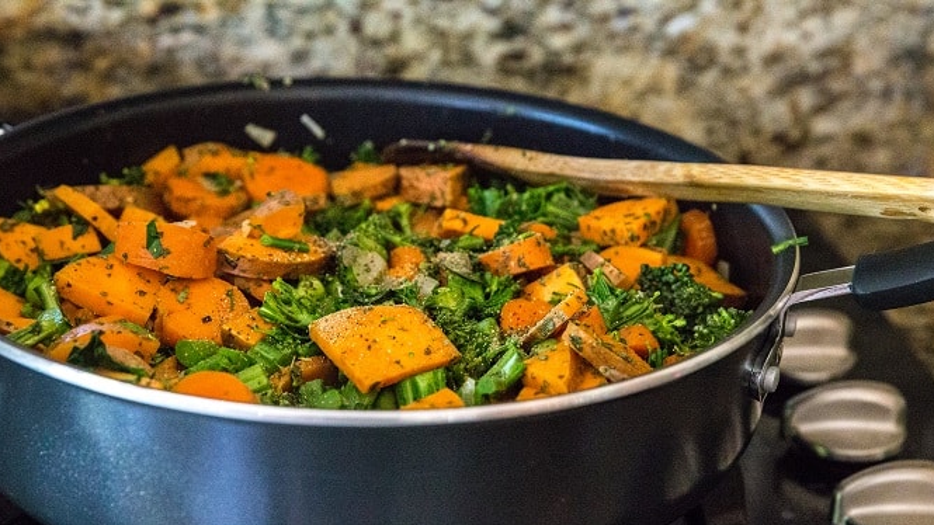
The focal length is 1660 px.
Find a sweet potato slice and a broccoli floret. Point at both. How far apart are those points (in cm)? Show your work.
Sweet potato slice: at (382, 344), depth: about 54.4 cm
Broccoli floret: at (533, 204), depth: about 67.9 cm
Offset across the image: about 7.8 cm
Depth offset = 67.9 - 54.4 = 13.5 cm
Straight-line distance = sqrt(offset across the image^2 + depth offset^2) = sqrt(7.8^2 + 13.5^2) = 15.6 cm
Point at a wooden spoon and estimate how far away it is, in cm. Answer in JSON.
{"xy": [729, 181], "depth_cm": 60.5}
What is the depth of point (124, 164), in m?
0.687
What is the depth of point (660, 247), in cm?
65.7
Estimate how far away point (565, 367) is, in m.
0.545
